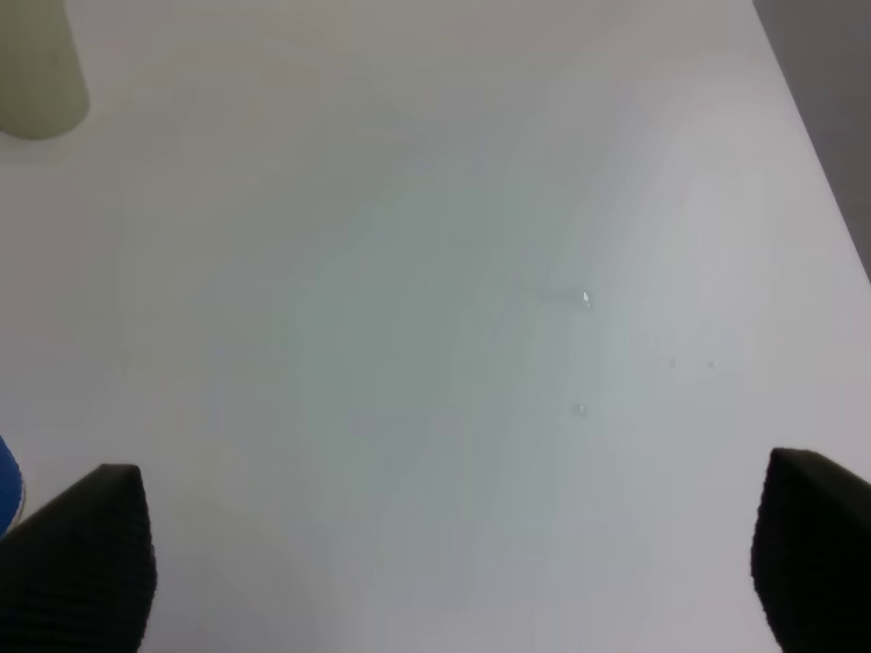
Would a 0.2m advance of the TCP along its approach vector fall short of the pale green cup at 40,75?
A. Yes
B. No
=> A.
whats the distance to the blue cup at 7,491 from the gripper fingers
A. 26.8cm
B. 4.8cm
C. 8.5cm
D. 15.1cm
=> A.
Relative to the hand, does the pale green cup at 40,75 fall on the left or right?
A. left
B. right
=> A.
